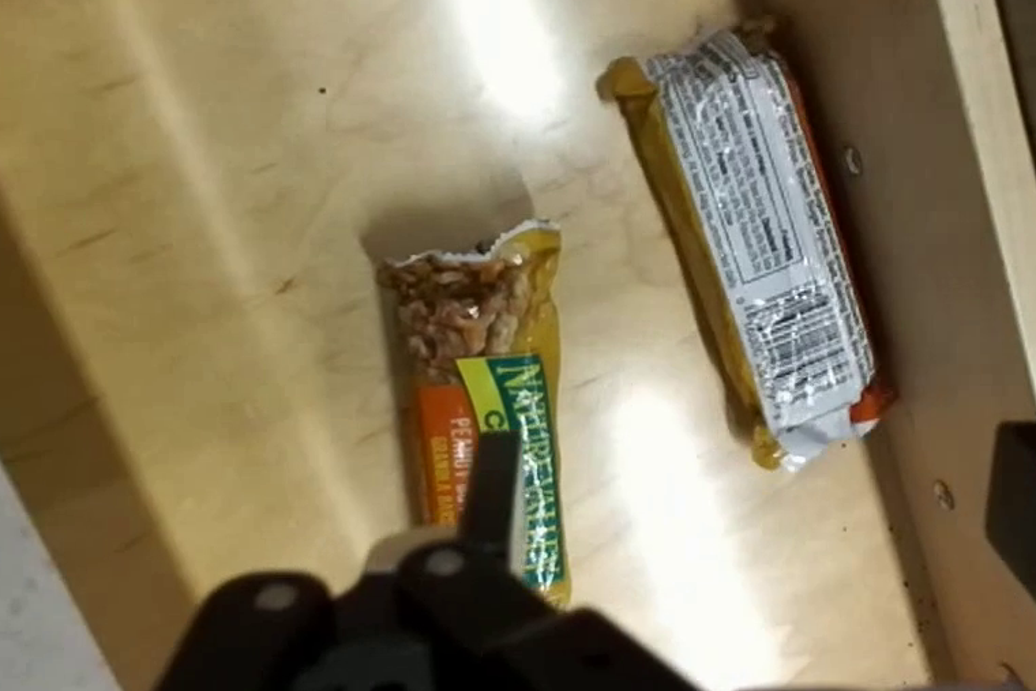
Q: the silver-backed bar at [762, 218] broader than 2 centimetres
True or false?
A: true
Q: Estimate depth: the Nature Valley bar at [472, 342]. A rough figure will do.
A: ~26 centimetres
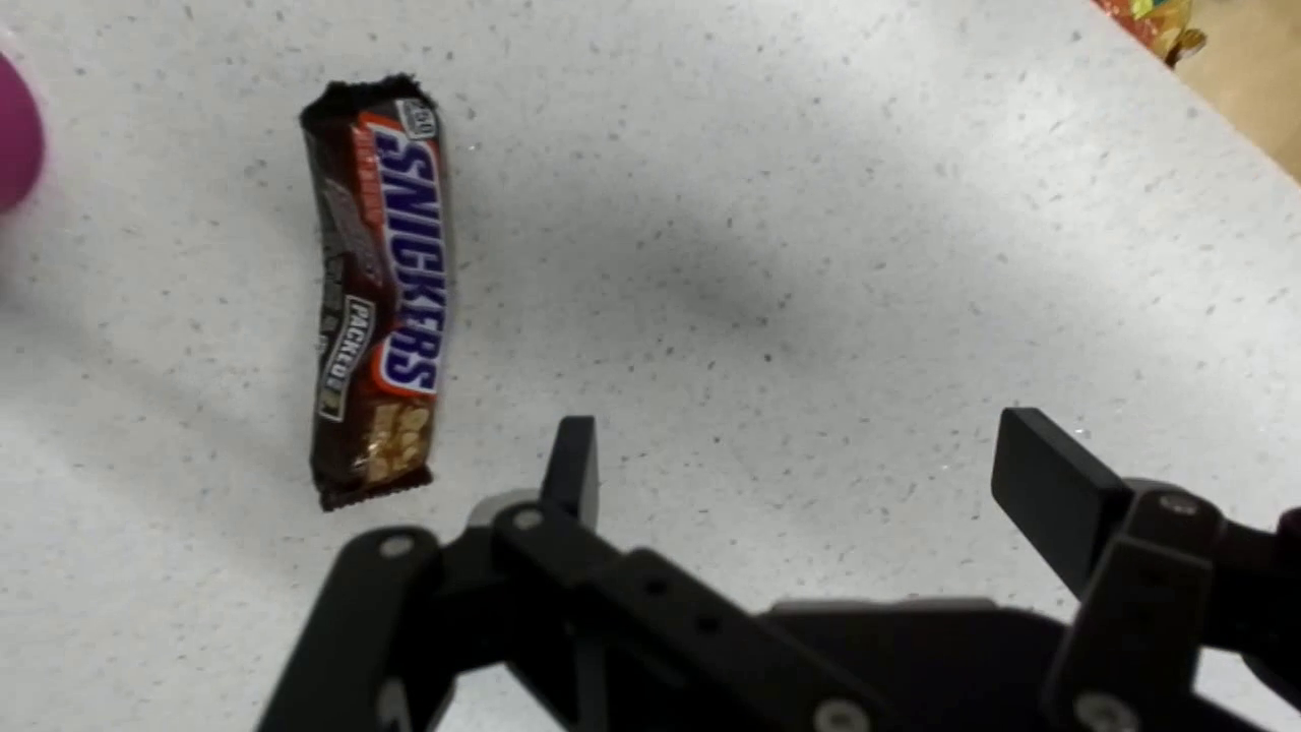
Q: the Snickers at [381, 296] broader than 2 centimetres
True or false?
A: true
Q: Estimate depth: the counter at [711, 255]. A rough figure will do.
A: ~22 centimetres
